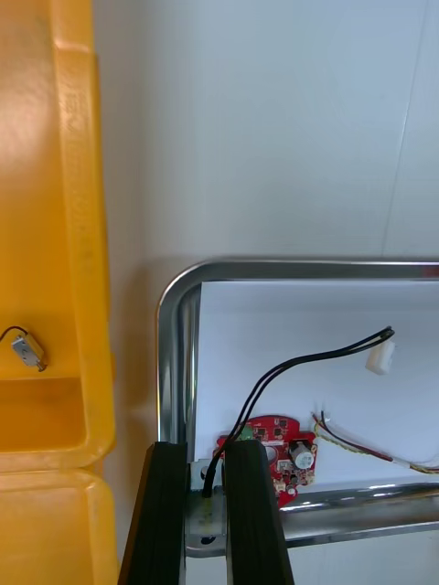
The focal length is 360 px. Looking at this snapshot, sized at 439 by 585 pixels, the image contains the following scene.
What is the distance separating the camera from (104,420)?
0.201 metres

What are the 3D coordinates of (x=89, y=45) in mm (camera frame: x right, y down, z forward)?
(-49, -97, 144)

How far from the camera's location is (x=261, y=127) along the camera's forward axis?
9.02 inches

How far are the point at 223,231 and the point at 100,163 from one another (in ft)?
0.343

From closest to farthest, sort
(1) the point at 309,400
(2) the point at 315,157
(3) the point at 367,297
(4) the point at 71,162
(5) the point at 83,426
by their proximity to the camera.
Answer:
(4) the point at 71,162 < (5) the point at 83,426 < (2) the point at 315,157 < (3) the point at 367,297 < (1) the point at 309,400

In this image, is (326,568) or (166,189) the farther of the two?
(326,568)

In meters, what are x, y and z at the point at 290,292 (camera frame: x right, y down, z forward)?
(0.059, 0.006, 0.265)

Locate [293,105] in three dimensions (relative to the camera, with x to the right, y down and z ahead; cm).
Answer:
(5.2, -11.4, 22.7)

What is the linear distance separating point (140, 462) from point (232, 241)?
19.9cm

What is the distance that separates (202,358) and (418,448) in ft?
0.766

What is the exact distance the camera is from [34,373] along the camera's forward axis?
0.258 m

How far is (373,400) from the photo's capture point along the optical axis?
1.012 feet

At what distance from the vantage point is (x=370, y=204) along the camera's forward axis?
0.837 feet

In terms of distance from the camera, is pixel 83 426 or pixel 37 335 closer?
pixel 83 426

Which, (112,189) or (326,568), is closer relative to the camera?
(112,189)

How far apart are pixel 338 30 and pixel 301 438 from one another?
0.984ft

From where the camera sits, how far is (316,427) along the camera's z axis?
1.012 feet

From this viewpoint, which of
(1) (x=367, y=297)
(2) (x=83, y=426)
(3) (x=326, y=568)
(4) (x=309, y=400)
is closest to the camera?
(2) (x=83, y=426)

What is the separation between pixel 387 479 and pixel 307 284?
22.8cm

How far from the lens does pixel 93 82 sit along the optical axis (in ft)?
0.490

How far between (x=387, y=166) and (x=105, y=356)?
223 mm

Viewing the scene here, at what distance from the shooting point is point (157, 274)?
0.822ft

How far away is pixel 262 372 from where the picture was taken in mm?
283
